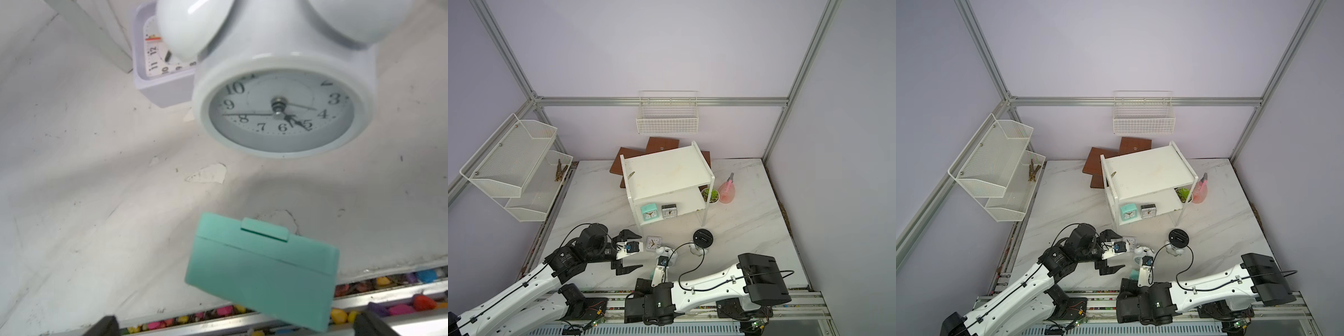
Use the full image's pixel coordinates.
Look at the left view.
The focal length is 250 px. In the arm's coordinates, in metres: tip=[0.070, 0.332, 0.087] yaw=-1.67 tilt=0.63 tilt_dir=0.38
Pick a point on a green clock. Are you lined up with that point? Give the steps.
Green clock: pixel (262, 273)
Where the gripper would land if lowered straight down: (247, 313)
Error right in the picture ≈ 0.006 m
Error up in the picture ≈ 0.016 m
Picture right, in the arm's axes = (cos(yaw), sin(yaw)) = (cos(-1.67), sin(-1.67)) = (-0.099, -0.995)
Picture up, in the arm's axes = (-sin(yaw), cos(yaw)) = (0.995, -0.099)
Move = error right × picture right + error up × picture up = 0.006 × (-0.099, -0.995) + 0.016 × (0.995, -0.099) = (0.015, -0.008) m
Target = tip + move = (0.070, 0.332) + (0.015, -0.008) = (0.085, 0.324) m
Distance to move = √(0.015² + (-0.008)²) = 0.017 m
Lined up (within 0.02 m)? 0.017 < 0.02, so yes
